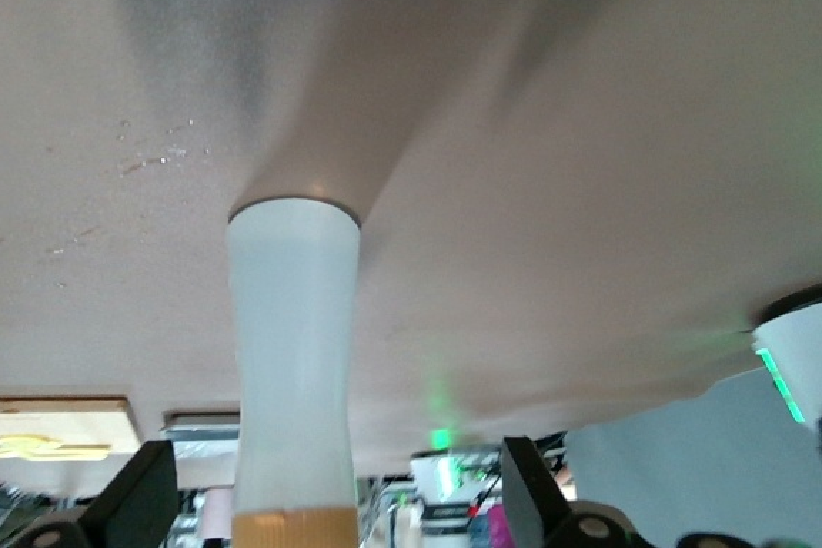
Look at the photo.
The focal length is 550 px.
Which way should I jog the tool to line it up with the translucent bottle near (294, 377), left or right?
left
